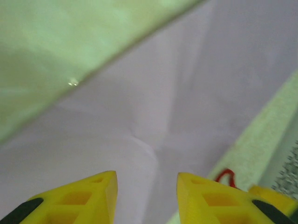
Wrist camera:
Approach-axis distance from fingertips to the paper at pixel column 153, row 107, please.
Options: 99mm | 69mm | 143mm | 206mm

99mm

